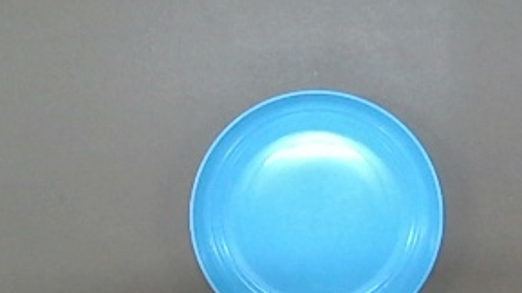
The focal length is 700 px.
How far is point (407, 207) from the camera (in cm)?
56.3
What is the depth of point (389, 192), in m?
0.56
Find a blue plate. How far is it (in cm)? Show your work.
Pixel: (318, 216)
Edge pixels: (188, 217), (443, 217)
Span in pixels = 443 - 188 = 255 px
Physical span ≈ 20.0 cm
Depth = focal length · physical span / span in pixels = 700 · 20.0 / 255 = 54.9 cm
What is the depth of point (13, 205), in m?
0.57
